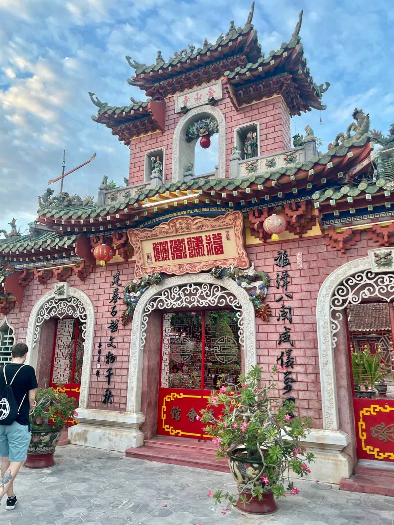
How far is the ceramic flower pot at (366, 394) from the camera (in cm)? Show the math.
Edge pixels: (354, 393), (375, 394)
True size ≈ 34.5 cm
Size in pixels = √((375 − 354)² + (394 − 393)²) = 21 px
Focal length ≈ 360 px
Distance = focal length × true size / size in pixels = 360 × 34.5 / 21 = 591.4 cm
